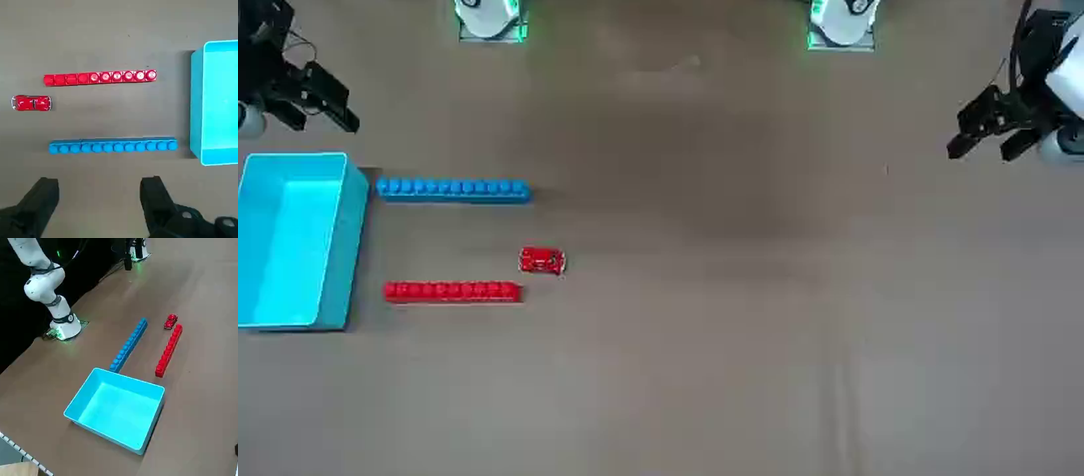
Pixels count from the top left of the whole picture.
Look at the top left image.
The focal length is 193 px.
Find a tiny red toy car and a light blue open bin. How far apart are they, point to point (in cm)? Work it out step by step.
Tiny red toy car: pixel (32, 104), depth ~ 54.9 cm
Light blue open bin: pixel (197, 104), depth ~ 54.1 cm
Difference across the image ~ 47.2 cm
Depth difference = 54.9 - 54.1 = 0.8 cm
Distance = sqrt(difference across the image**2 + depth difference**2) = sqrt(47.2**2 + 0.8**2) = 47.2 cm
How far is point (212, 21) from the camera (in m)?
0.545
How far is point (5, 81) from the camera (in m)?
0.569
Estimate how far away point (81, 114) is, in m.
0.588
